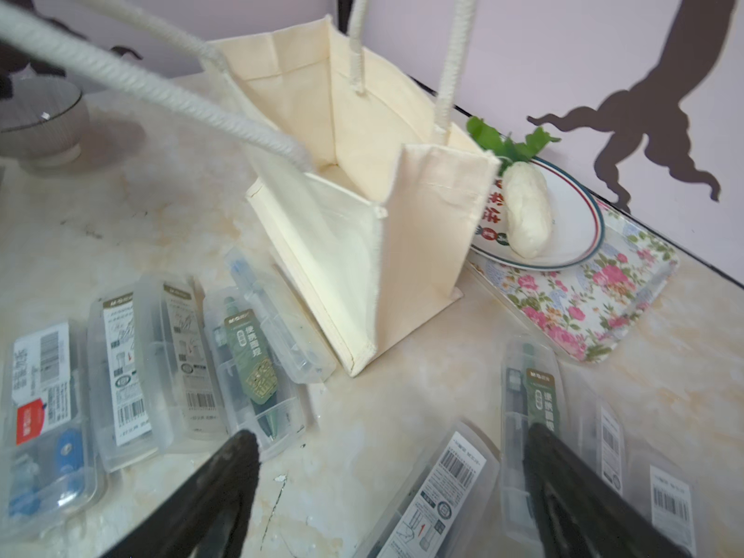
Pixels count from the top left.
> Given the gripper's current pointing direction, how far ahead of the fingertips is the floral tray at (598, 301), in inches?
Close to 8.1 inches.
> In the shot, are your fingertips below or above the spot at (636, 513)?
The fingertips appear above the spot at (636, 513) in the shot.
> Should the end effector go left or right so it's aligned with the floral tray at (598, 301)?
For the floral tray at (598, 301), it's right.
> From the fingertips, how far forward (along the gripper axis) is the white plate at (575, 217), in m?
Roughly 0.285 meters.
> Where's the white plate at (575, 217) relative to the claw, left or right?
Hmm, right.
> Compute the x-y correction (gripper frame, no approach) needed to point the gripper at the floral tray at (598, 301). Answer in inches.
The gripper should go 8.1 inches right and 3.1 inches down.
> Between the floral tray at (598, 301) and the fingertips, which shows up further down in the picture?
The fingertips are further down in the picture.
